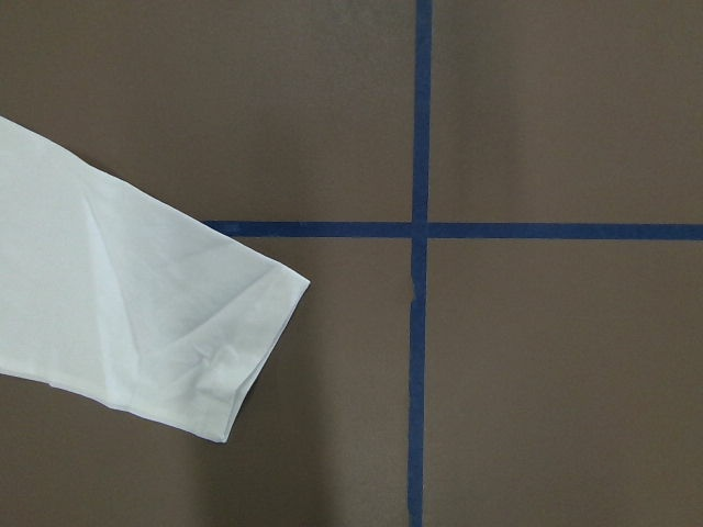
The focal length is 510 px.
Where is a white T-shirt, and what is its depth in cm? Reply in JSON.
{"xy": [135, 310], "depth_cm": 33.0}
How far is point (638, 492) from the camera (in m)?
0.327
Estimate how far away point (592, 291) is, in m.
0.322
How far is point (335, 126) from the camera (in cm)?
32.2
